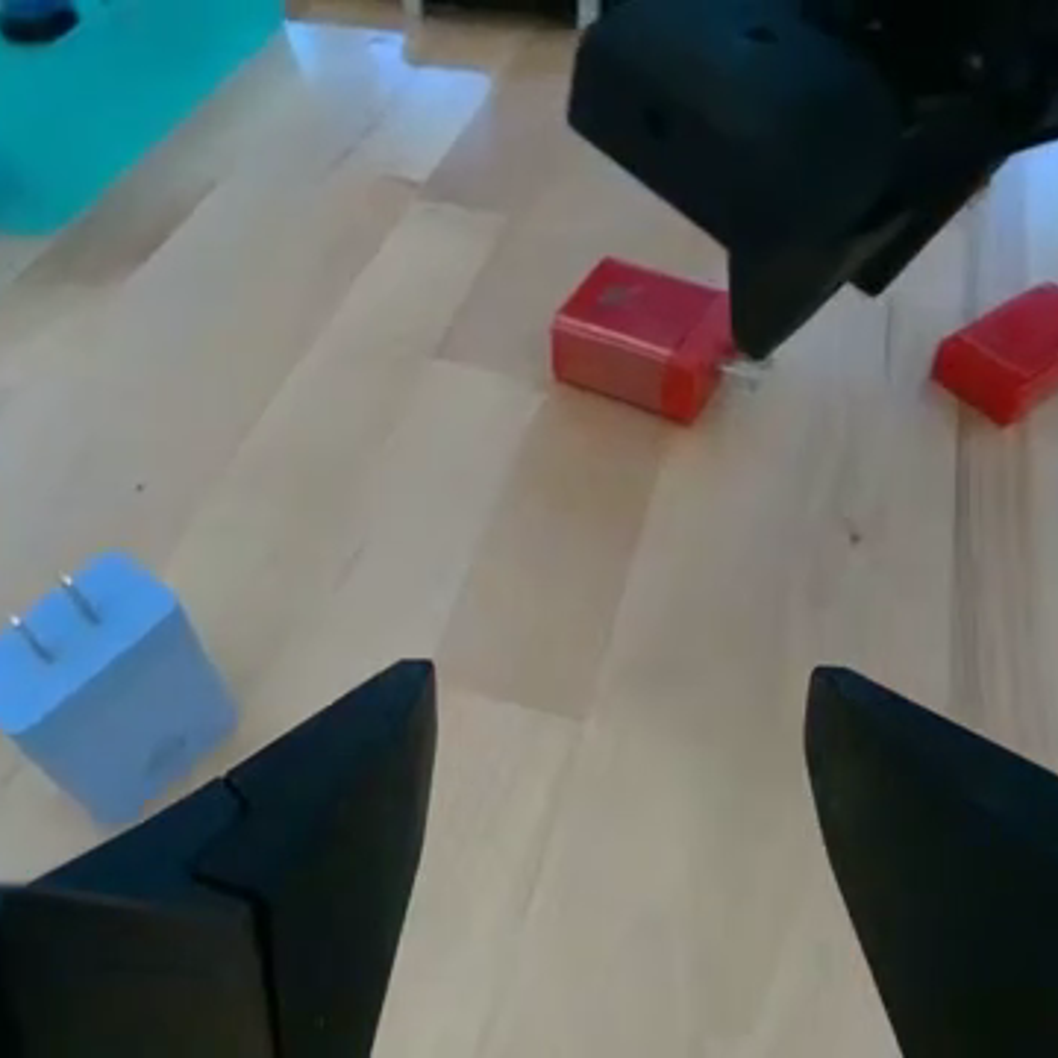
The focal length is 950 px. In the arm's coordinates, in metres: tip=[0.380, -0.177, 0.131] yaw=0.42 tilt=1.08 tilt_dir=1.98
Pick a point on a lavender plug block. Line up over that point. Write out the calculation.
Lavender plug block: at (107, 683)
Where the gripper would land: (563, 1033)
Offset right in the image ≈ -0.103 m
Offset up in the image ≈ 0.059 m
Image right, in the arm's axes = (cos(yaw), sin(yaw)) = (cos(0.42), sin(0.42)) = (0.913, 0.408)
Image up, in the arm's axes = (-sin(yaw), cos(yaw)) = (-0.408, 0.913)
Move = offset right · image right + offset up · image up = -0.103 · (0.913, 0.408) + 0.059 · (-0.408, 0.913) = (-0.118, 0.012) m
New position = tip + move = (0.380, -0.177) + (-0.118, 0.012) = (0.262, -0.165) m
Distance to move = √((-0.118)² + 0.012²) = 0.119 m
Lined up to begin with (within 0.02 m)? 0.119 ≥ 0.02, so no
